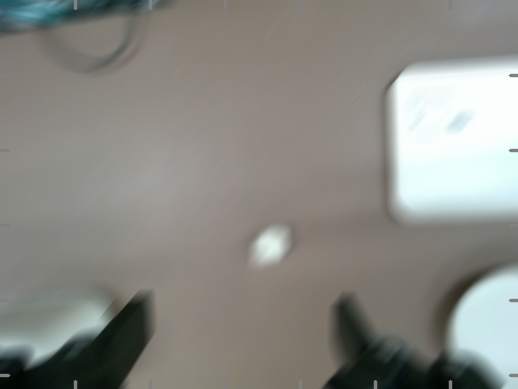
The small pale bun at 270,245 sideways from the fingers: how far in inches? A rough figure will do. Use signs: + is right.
1

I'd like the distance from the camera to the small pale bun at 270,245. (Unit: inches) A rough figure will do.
19

